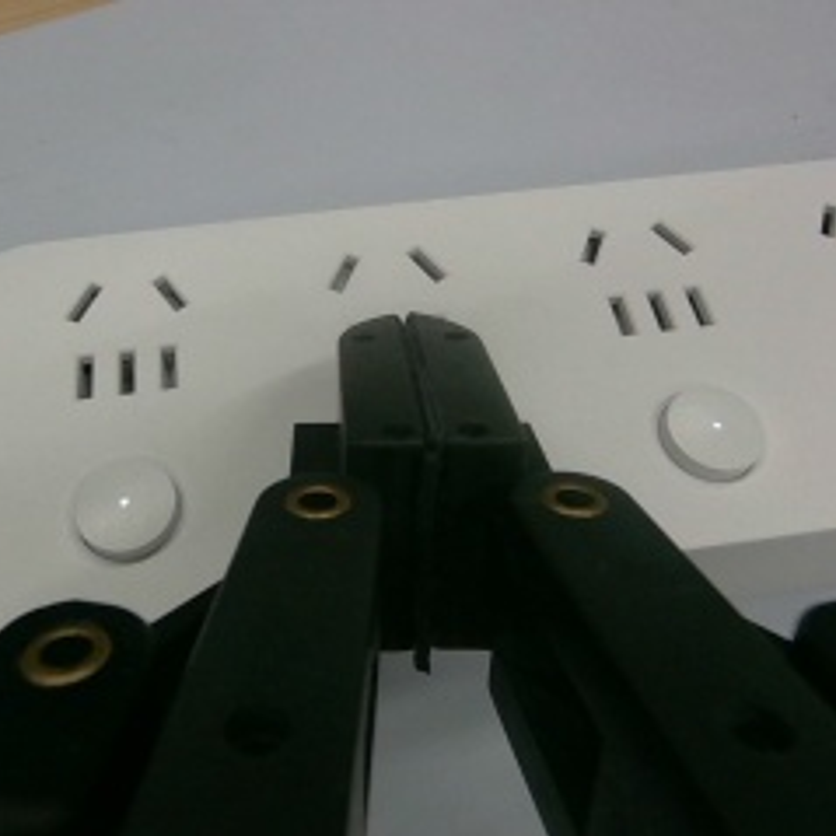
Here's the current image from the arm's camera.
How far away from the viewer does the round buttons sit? 10.2 cm
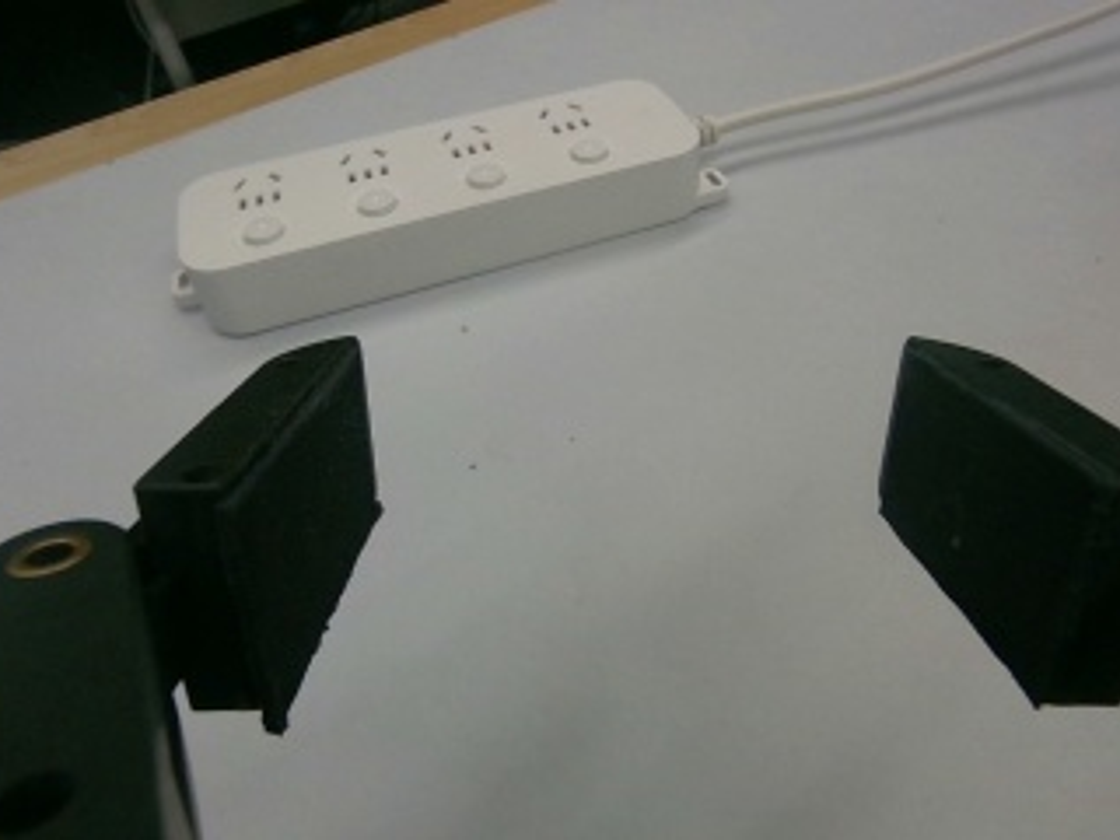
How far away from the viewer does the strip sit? 28.6 cm
